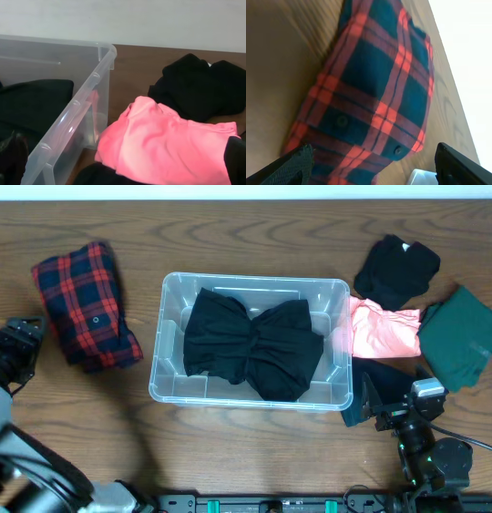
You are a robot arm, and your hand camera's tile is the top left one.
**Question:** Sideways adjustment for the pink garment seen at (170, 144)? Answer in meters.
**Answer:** About 0.053 m right, I think.

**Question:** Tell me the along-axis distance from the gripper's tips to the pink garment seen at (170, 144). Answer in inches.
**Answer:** Approximately 4.5 in.

